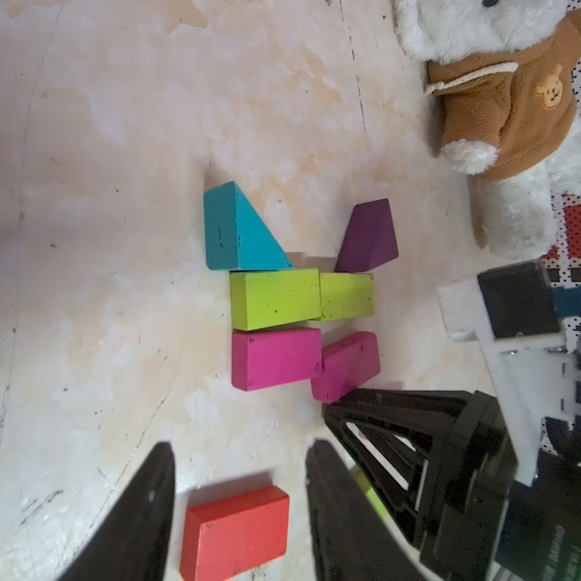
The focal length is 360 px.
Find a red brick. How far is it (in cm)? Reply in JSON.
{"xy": [235, 532], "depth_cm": 18.3}
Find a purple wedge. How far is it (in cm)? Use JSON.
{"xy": [370, 238], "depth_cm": 25.2}
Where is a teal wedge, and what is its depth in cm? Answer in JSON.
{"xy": [235, 232], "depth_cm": 17.5}
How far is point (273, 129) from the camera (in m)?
0.232
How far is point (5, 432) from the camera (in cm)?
13.8
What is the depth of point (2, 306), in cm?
14.0
